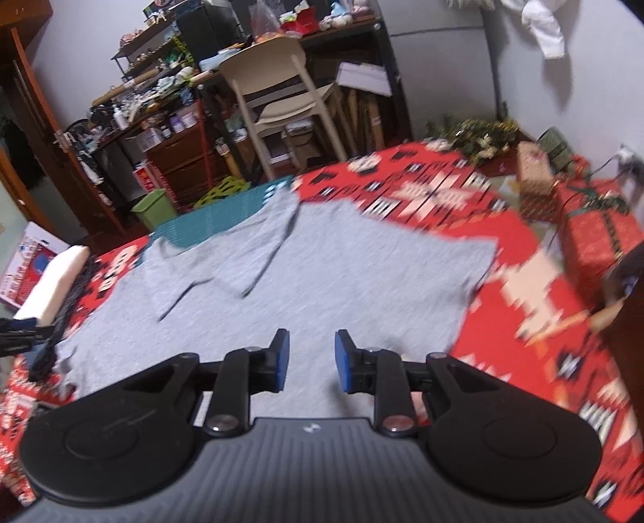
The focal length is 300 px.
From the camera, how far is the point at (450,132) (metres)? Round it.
It's roughly 1.17 metres from the lens.
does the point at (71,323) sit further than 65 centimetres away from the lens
nope
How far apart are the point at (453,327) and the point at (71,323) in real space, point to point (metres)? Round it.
They're about 0.61 metres apart.
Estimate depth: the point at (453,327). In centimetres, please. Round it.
20 centimetres or so.
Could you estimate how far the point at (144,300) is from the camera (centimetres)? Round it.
Close to 37 centimetres.
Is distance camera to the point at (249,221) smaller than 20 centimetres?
nope
